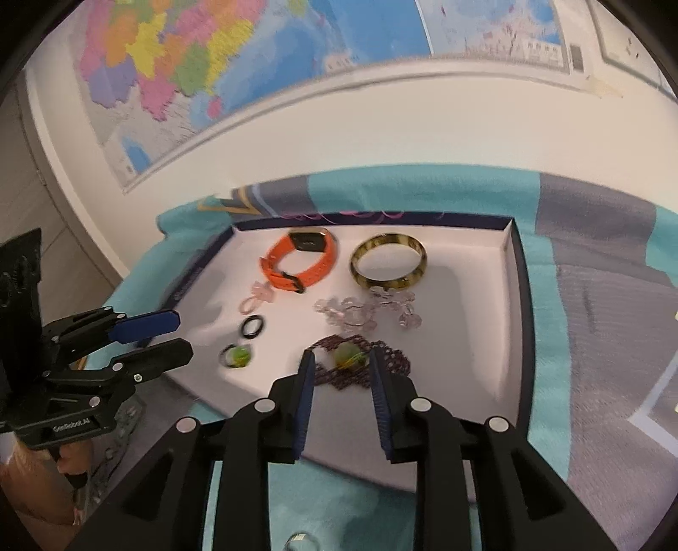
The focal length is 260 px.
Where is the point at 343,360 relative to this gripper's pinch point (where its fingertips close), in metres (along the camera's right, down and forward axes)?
(0.000, 0.003, 0.021)

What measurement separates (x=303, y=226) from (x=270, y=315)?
0.321 ft

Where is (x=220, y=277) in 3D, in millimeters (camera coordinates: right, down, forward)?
(-133, -17, 264)

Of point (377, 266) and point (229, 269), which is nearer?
point (377, 266)

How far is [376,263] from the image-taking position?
8.28 inches

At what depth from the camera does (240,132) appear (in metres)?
0.280

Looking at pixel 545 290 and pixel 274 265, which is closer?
pixel 545 290

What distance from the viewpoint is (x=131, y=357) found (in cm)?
11.0

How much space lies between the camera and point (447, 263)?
0.188 metres

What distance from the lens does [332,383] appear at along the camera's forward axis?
5.95 inches

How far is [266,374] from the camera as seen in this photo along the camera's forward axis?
0.170 metres

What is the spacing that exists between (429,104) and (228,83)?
24.3 cm

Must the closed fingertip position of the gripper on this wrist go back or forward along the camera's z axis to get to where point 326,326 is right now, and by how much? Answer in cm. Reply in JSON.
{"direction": "forward", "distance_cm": 5.3}

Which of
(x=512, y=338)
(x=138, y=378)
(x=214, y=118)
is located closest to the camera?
(x=138, y=378)

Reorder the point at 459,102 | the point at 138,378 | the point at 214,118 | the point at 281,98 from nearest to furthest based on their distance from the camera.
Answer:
the point at 138,378 < the point at 459,102 < the point at 281,98 < the point at 214,118

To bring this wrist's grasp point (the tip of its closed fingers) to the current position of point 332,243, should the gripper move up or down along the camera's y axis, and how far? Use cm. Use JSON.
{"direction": "up", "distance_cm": 7.8}

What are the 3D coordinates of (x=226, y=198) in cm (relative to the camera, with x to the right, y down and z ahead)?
(-17.7, -14.6, 35.5)

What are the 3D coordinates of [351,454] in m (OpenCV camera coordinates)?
(0.006, 0.086, 0.120)

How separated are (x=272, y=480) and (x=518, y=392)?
0.467 feet

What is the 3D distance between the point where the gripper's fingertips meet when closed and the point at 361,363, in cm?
2.4

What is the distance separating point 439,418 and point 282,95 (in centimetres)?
32.0

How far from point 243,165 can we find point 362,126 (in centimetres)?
18.5

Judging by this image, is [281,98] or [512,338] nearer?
[512,338]

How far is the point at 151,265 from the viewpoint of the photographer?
1.261ft

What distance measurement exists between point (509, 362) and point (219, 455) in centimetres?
15.0

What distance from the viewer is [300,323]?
0.192m

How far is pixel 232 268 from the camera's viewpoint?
0.272m
